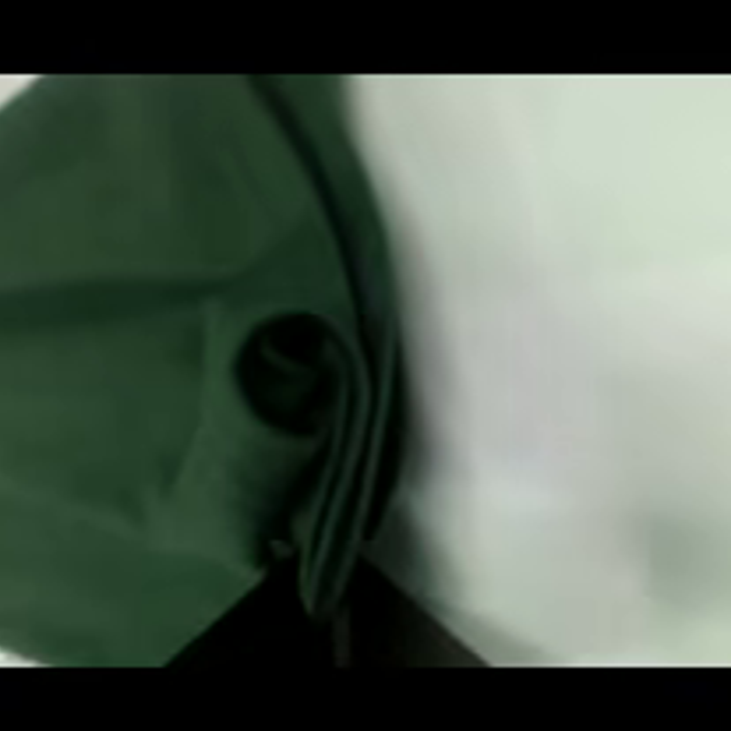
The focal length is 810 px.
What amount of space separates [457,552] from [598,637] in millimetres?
34

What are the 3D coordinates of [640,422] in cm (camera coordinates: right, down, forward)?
(4.7, 1.0, 14.0)

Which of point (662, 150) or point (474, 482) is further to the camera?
point (474, 482)

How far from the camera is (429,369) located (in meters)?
0.161

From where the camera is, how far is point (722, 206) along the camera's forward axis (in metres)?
0.119

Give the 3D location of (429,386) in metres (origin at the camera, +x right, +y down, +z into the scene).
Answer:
(0.013, 0.004, 0.163)

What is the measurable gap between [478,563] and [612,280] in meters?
0.075

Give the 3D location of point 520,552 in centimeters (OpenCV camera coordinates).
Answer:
(3.3, 3.9, 17.0)

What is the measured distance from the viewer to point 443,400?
0.163 m

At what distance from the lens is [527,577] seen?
17.2cm

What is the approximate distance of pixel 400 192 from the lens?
149 mm

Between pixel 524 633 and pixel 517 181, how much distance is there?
0.102 meters

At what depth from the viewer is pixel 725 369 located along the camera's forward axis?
12.8cm

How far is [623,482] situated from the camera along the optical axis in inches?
5.81

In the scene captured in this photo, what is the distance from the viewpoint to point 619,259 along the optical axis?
5.12 inches

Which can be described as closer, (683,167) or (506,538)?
(683,167)

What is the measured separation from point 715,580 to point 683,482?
21mm

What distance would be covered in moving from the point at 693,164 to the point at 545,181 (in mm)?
22

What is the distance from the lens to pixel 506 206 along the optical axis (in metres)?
0.138

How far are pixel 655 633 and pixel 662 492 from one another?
3.4 centimetres
